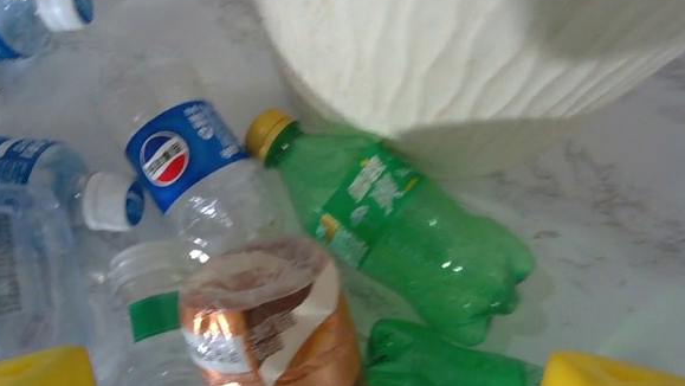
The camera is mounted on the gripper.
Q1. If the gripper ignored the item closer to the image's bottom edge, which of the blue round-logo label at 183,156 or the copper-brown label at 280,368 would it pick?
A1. The blue round-logo label.

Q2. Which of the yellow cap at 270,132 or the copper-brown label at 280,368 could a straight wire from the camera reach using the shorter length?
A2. The copper-brown label.

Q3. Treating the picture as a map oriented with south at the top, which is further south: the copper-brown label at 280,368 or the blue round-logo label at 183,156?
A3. The blue round-logo label.

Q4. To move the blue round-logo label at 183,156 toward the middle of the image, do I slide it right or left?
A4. Right.

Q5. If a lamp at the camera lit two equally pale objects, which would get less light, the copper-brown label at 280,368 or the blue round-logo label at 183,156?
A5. The blue round-logo label.

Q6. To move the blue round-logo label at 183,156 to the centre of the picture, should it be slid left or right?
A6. Right.

